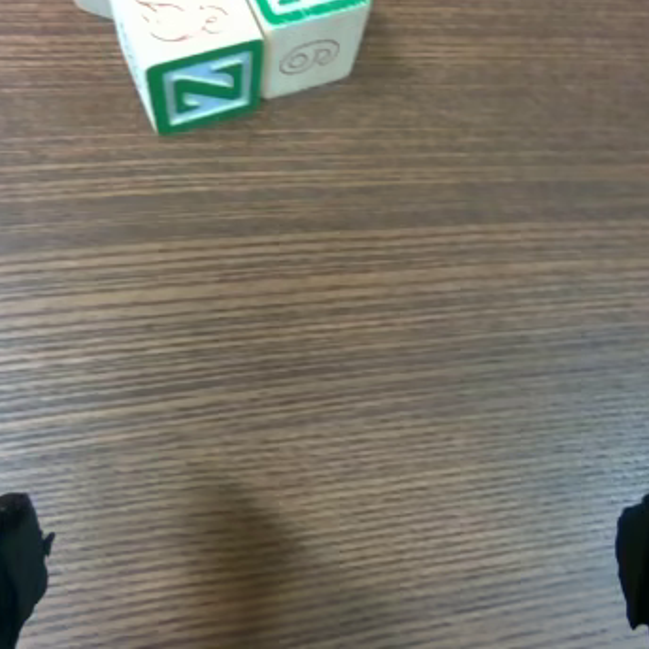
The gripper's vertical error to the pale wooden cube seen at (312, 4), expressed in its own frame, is 7.4 cm up.
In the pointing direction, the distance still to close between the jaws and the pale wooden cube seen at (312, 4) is 10.1 cm.
